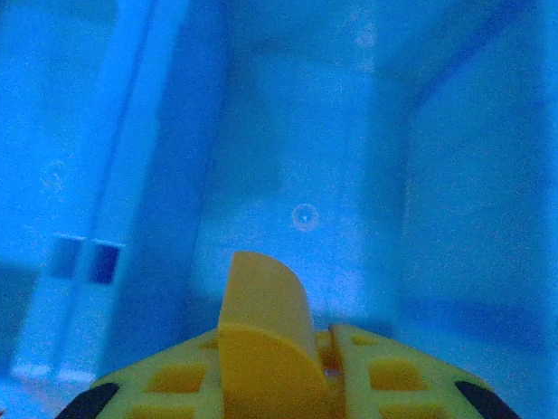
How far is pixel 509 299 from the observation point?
0.126m

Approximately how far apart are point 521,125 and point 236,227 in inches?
5.85

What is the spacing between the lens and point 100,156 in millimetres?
106

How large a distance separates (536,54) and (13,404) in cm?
24.6

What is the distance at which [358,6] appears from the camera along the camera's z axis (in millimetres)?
192

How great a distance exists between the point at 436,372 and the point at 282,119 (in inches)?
7.46

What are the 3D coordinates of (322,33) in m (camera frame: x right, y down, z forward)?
(0.026, -0.107, 0.216)

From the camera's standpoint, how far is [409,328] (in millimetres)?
192

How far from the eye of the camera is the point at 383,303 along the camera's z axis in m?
0.212

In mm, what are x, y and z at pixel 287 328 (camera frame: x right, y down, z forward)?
(1, 21, 62)

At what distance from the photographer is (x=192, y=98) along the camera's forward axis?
0.486ft

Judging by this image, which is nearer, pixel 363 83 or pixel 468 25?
pixel 468 25

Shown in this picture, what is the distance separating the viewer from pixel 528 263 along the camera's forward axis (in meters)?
0.121

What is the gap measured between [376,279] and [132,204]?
0.157 metres

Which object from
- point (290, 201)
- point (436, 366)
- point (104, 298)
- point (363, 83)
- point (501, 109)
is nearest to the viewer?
point (436, 366)

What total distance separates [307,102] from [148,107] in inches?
5.63

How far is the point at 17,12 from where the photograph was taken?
22.3 centimetres

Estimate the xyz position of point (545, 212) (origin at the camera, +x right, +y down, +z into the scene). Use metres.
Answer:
(0.090, 0.001, 0.118)

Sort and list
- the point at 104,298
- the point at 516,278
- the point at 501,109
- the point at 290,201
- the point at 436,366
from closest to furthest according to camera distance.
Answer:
the point at 436,366 < the point at 104,298 < the point at 516,278 < the point at 501,109 < the point at 290,201

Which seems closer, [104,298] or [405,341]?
[104,298]

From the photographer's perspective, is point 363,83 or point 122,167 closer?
point 122,167

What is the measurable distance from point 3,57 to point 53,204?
102mm

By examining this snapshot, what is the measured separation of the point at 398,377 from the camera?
2.69 inches
